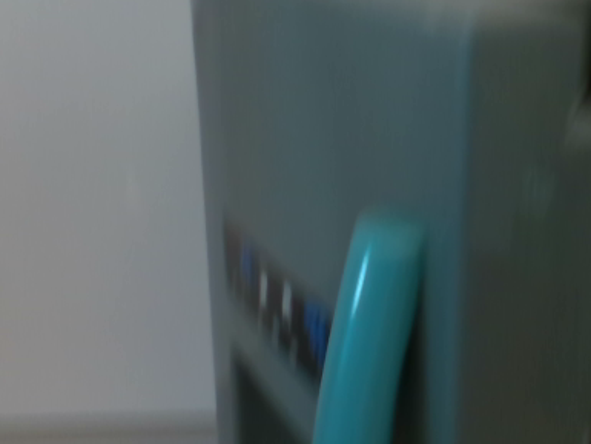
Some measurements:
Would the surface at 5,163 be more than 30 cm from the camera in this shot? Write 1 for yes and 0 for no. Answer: 1
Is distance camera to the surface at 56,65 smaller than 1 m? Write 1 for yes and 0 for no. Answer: 1
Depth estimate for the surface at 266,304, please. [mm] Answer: ~320 mm
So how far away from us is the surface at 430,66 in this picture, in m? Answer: ~0.201 m
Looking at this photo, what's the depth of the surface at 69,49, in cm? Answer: ~53.2 cm
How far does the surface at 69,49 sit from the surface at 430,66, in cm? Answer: ~37.1 cm
